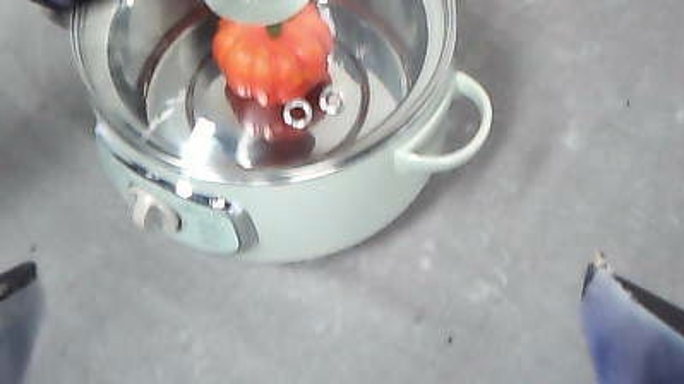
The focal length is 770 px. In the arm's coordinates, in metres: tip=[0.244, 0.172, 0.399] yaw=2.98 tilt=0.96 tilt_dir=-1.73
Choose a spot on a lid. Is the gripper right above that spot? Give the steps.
Lid: at (270, 18)
Where the gripper would land: below the image
Offset right in the image ≈ -0.026 m
Offset up in the image ≈ 0.252 m
Image right, in the arm's axes = (cos(yaw), sin(yaw)) = (cos(2.98), sin(2.98)) = (-0.987, 0.161)
Image up, in the arm's axes = (-sin(yaw), cos(yaw)) = (-0.161, -0.987)
Move = offset right × image right + offset up × image up = -0.026 × (-0.987, 0.161) + 0.252 × (-0.161, -0.987) = (-0.015, -0.253) m
Target = tip + move = (0.244, 0.172) + (-0.015, -0.253) = (0.229, -0.081) m
Length of the move = √((-0.015)² + (-0.253)²) = 0.253 m
Lined up (within 0.02 m)? 0.253 ≥ 0.02, so no
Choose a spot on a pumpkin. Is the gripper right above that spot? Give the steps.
Pumpkin: at (271, 57)
Where the gripper would land: below the image
Offset right in the image ≈ -0.028 m
Offset up in the image ≈ 0.272 m
Image right, in the arm's axes = (cos(yaw), sin(yaw)) = (cos(2.98), sin(2.98)) = (-0.987, 0.161)
Image up, in the arm's axes = (-sin(yaw), cos(yaw)) = (-0.161, -0.987)
Move = offset right × image right + offset up × image up = -0.028 × (-0.987, 0.161) + 0.272 × (-0.161, -0.987) = (-0.016, -0.273) m
Target = tip + move = (0.244, 0.172) + (-0.016, -0.273) = (0.228, -0.101) m
Length of the move = √((-0.016)² + (-0.273)²) = 0.273 m
Lined up (within 0.02 m)? 0.273 ≥ 0.02, so no
